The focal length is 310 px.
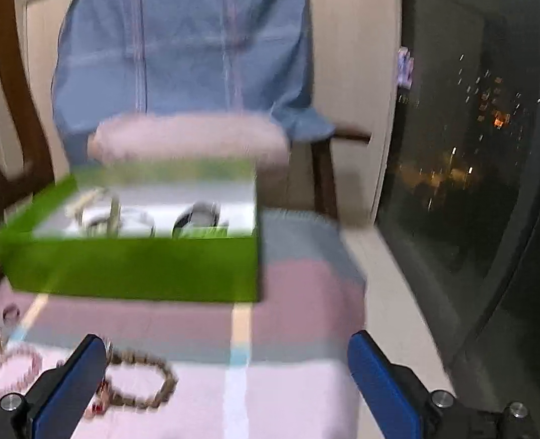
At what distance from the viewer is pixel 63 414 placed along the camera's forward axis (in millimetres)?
59

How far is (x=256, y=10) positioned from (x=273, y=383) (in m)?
1.099

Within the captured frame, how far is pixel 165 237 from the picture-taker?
0.225 m

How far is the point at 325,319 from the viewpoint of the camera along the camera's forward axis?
248mm

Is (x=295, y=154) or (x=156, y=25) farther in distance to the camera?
(x=295, y=154)

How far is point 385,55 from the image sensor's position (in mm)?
1005

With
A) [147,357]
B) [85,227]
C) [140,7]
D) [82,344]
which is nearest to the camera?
[82,344]

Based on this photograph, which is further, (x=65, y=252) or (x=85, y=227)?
(x=85, y=227)

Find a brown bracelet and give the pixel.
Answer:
(143,381)

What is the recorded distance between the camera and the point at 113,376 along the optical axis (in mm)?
183

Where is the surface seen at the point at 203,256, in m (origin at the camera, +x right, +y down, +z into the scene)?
(-0.051, 0.028, 0.236)

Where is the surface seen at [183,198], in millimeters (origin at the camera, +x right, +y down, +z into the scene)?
(-119, -31, 419)

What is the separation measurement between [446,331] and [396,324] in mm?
157

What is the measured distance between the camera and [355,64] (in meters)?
1.023

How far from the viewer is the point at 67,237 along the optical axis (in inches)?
8.61

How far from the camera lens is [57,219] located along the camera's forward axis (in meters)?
0.354

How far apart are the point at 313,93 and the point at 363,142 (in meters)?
0.282

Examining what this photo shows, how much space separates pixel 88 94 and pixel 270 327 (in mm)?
1054
